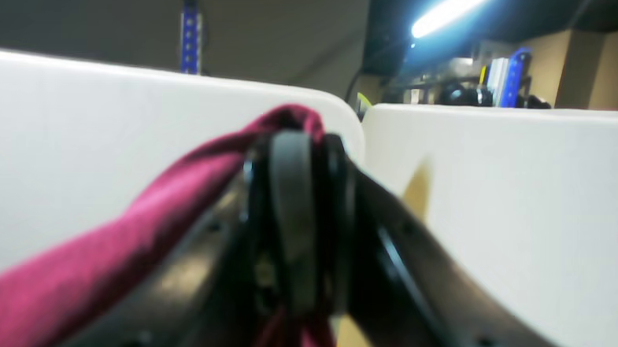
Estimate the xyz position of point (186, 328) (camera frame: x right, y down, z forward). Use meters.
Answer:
(-0.018, 0.022, 0.061)

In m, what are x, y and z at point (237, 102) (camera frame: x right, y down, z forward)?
(-0.077, -0.076, 0.474)

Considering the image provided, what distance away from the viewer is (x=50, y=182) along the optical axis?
19.06 inches

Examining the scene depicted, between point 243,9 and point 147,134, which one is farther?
point 243,9

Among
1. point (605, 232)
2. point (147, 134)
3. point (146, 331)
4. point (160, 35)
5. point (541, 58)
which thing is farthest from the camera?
point (541, 58)

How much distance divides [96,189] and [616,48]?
14.336 feet

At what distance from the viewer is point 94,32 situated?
194.9 centimetres

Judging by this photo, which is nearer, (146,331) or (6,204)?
(146,331)

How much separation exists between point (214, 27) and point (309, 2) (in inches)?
17.93

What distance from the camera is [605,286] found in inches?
12.42

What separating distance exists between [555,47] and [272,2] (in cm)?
270.6

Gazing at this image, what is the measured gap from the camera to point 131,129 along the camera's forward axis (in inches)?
18.63

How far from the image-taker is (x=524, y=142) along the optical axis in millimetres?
396

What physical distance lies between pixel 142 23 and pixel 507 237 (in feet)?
6.43

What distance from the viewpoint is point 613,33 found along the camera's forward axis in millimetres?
3680

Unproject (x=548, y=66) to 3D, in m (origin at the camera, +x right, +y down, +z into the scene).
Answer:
(1.997, -0.888, 3.616)

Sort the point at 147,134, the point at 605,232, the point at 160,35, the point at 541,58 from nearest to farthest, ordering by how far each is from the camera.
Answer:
1. the point at 605,232
2. the point at 147,134
3. the point at 160,35
4. the point at 541,58

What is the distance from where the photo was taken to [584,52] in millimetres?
3631

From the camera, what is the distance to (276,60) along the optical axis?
207.9 cm

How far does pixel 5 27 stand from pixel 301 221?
2.32 m

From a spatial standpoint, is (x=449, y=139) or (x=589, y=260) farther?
(x=449, y=139)

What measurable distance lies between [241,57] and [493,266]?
5.945 feet

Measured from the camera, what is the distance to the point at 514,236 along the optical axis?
40.5 cm
